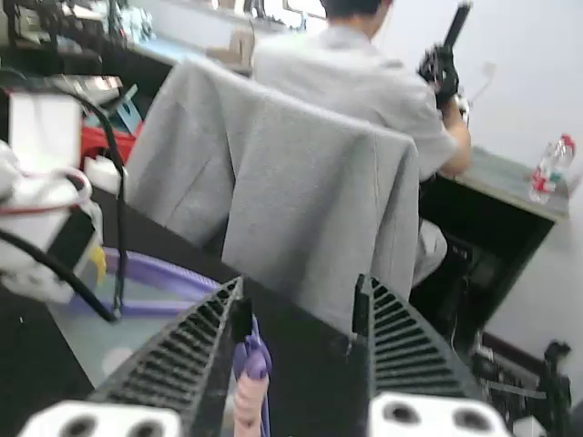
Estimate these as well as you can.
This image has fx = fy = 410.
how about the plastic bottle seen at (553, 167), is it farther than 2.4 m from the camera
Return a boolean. false
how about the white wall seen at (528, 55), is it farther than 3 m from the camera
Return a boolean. false
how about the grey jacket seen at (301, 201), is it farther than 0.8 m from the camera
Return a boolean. false
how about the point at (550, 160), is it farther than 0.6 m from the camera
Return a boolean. true
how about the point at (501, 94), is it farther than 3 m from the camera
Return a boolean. false
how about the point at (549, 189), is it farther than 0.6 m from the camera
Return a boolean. true
